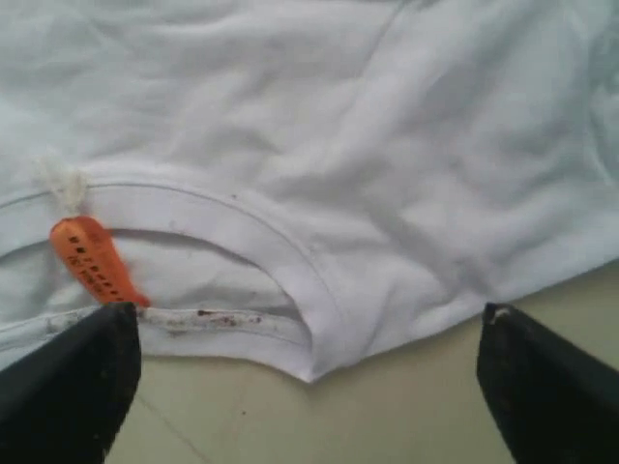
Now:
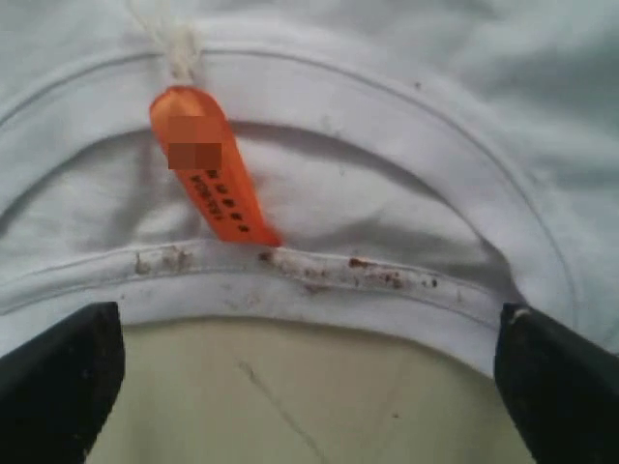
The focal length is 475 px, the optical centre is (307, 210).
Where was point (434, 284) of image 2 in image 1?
[258, 320]
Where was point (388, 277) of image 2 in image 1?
[226, 319]
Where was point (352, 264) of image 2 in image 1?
[200, 313]
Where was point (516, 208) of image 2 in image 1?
[303, 268]
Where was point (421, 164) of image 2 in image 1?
[240, 246]
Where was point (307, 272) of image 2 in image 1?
[169, 322]
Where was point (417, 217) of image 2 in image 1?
[241, 278]
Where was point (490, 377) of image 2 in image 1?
[301, 377]
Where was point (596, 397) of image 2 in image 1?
on the gripper
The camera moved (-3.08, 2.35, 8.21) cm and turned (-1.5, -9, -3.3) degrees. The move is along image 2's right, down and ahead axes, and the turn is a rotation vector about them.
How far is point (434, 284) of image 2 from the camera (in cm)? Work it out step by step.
Match in image 1: (258, 320)
Lens distortion: small
With the camera's turn undone = (258, 320) rotated by (1.5, 9, 3.3) degrees = (327, 306)
Parallax in x = 327 - 434 = -107 px
Pixels from centre = 327 - 307 = 20 px
Depth = (focal length * move right - pixels from centre * move ahead) / parallax = (475 * (-3.08) - 20 * 8.21) / (-107) = (-1463 - 164.2) / (-107) = -1627.2 / (-107) = 15.2 cm
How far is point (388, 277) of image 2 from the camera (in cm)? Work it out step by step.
Match in image 1: (226, 319)
Lens distortion: small
With the camera's turn undone = (226, 319) rotated by (1.5, 9, 3.3) degrees = (296, 302)
Parallax in x = 296 - 388 = -92 px
Pixels from centre = 296 - 307 = -11 px
Depth = (focal length * move right - pixels from centre * move ahead) / parallax = (475 * (-3.08) - (-11) * 8.21) / (-92) = (-1463 - (-90.31)) / (-92) = -1372.69 / (-92) = 14.9 cm
